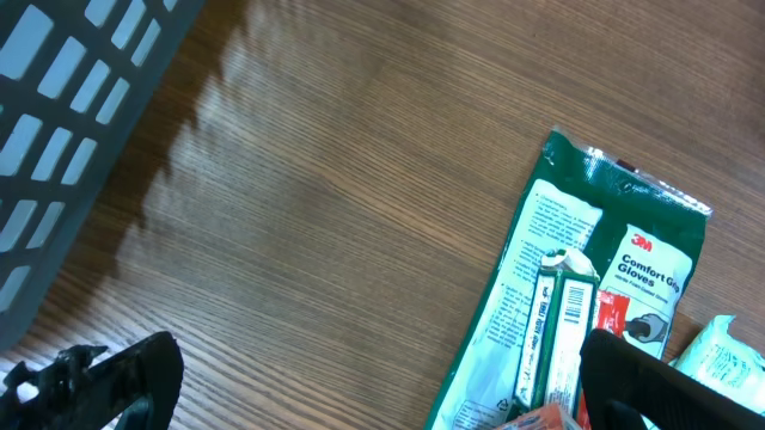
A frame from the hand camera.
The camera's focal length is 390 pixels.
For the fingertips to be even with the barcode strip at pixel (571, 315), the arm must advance 115 mm.
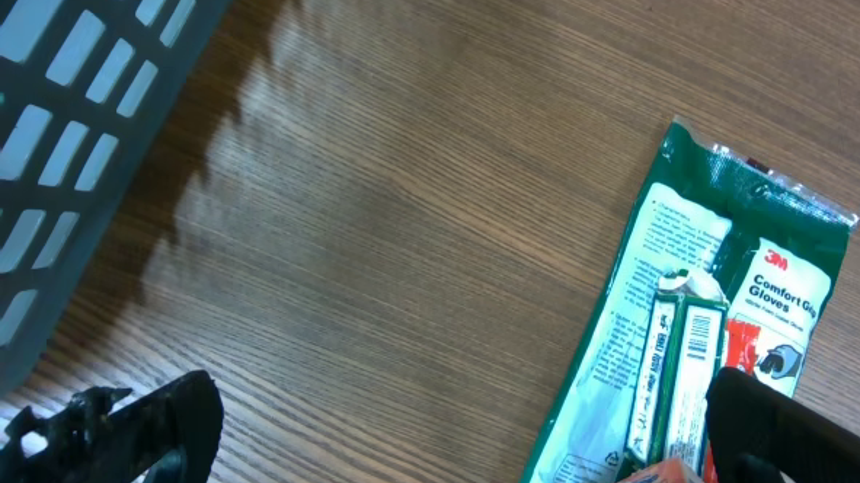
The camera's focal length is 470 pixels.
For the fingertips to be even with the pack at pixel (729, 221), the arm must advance 178 mm.
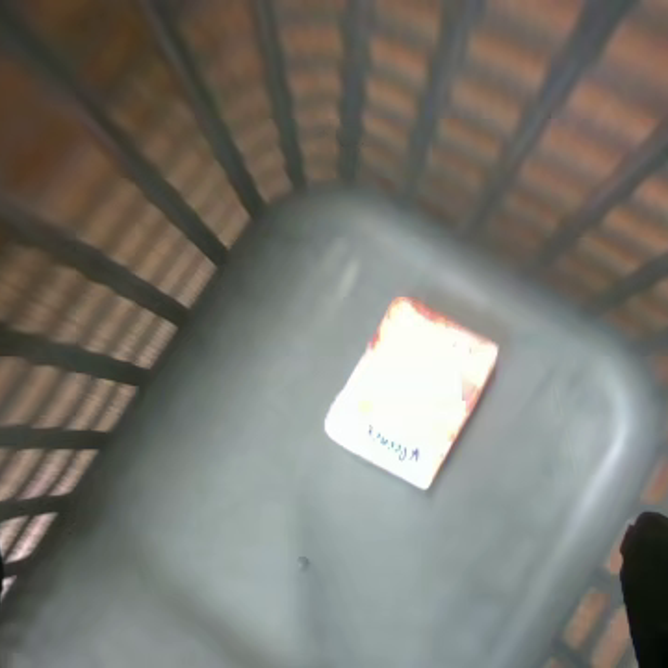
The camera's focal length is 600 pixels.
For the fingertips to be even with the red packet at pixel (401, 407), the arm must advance 180 mm.
